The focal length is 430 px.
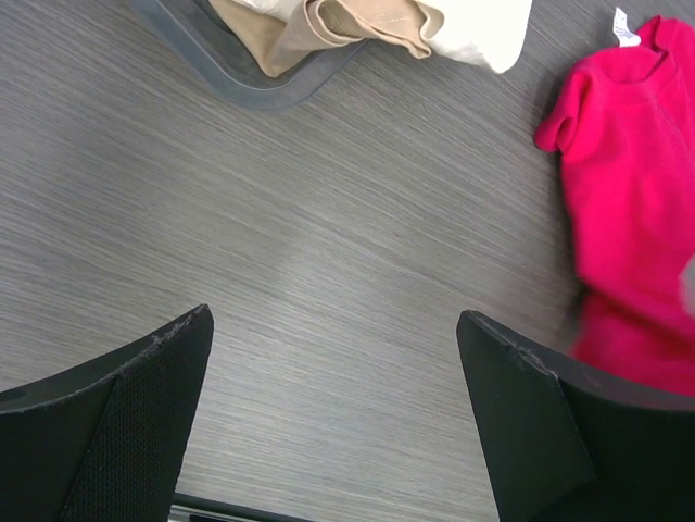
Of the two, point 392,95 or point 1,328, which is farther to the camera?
point 392,95

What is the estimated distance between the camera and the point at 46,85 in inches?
10.59

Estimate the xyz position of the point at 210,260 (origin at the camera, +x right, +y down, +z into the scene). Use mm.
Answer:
(-101, -2, 310)

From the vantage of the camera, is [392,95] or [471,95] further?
[471,95]

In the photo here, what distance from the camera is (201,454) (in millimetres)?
316

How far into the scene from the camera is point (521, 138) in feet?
1.333

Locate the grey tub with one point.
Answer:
(250, 87)

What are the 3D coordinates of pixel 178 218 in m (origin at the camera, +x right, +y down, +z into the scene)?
(-0.120, -0.032, 0.301)

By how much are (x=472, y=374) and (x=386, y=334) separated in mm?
234

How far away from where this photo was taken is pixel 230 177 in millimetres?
312

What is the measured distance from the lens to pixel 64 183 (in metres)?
0.275

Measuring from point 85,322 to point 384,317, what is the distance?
22.3 cm

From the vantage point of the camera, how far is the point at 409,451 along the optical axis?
1.245ft

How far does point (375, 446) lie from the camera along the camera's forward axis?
367mm

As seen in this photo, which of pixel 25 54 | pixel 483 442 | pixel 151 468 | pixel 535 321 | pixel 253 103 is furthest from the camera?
pixel 535 321

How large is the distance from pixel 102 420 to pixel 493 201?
1.238 ft

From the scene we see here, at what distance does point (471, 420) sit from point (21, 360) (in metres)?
0.363

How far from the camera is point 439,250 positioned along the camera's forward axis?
14.94 inches
